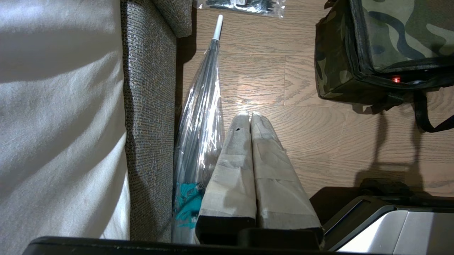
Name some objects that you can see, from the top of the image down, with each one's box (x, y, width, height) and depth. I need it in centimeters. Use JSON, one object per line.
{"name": "camouflage bag", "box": [315, 0, 139, 132], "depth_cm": 40.8}
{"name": "white cloth", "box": [0, 0, 129, 255], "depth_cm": 17.4}
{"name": "gray fabric sofa", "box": [121, 0, 71, 242], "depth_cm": 33.1}
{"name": "clear plastic umbrella", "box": [172, 15, 52, 228], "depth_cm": 53.9}

